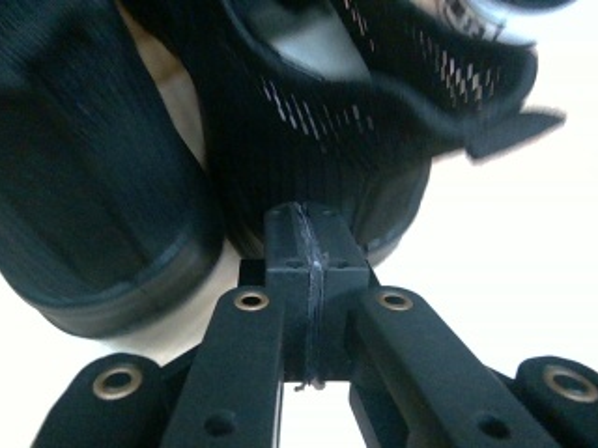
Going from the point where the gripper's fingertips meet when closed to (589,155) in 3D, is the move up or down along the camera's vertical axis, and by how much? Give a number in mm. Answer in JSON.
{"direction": "up", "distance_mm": 44}

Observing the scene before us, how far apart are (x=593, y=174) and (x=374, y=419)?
0.220 meters

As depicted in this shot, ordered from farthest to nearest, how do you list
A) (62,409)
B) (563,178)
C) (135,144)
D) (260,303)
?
(563,178) → (135,144) → (260,303) → (62,409)

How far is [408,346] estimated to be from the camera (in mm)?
63

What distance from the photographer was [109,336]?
146mm

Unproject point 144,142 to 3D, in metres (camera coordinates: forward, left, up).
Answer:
(0.112, 0.044, 0.023)

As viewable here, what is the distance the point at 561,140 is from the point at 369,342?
0.218m

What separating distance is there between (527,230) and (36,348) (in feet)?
0.771

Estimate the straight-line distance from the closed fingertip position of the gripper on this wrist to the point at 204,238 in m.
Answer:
0.045

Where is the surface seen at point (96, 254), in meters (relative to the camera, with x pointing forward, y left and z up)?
(0.117, 0.061, -0.009)

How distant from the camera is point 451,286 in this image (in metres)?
0.197

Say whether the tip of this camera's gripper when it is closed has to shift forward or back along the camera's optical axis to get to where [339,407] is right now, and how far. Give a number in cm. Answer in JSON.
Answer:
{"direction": "forward", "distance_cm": 5.9}

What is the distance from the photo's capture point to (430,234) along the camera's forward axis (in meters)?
0.204

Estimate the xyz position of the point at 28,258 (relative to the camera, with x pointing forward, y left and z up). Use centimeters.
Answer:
(11.3, 8.0, -1.0)

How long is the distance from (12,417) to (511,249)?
9.24 inches

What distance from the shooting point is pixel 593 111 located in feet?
0.793

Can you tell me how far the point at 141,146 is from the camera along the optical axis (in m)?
0.111

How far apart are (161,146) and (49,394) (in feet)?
0.388

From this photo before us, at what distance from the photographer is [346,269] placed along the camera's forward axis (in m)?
0.080

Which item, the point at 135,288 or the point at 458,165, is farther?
the point at 458,165

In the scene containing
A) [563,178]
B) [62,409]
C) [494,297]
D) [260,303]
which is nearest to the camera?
[62,409]

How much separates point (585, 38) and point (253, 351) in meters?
0.296

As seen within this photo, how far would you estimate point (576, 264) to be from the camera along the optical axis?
21.0cm

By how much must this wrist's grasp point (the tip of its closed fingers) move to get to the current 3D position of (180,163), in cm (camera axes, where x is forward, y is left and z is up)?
(1.4, 3.7, 2.7)

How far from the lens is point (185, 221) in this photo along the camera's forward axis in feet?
0.438

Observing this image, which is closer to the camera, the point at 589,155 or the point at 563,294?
the point at 563,294

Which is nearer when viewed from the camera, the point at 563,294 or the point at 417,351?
the point at 417,351
